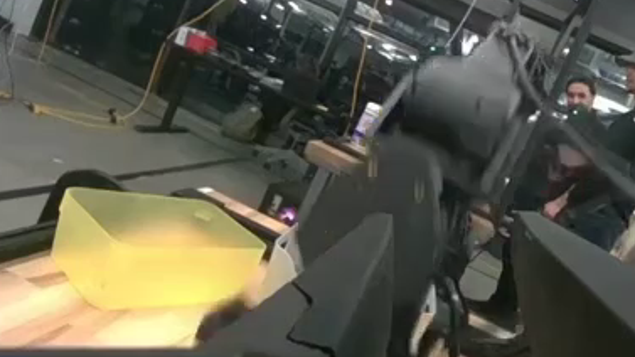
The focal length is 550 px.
- Verify: point x=53, y=295 has smaller depth from the camera than point x=167, y=106. Reply YES or NO.
= YES
- Compare point x=479, y=108 with point x=278, y=83: which one is closer to the camera?
= point x=479, y=108
- Work out how far point x=187, y=7 is from the camera's viewpoint. In meters, please. No need to be exact. Number only.
= 5.0
- Between point x=278, y=83 and point x=349, y=12, what's the distance? In meters, please. No need to be exact. Number only.
= 0.9
- Using depth, how far is point x=187, y=7 from point x=479, y=108? In meters, please. No need to be exact. Number only.
= 5.0
- Kindly provide the distance between point x=167, y=106 and point x=182, y=10. In meters, please. No need to be exact. Number only.
= 0.9
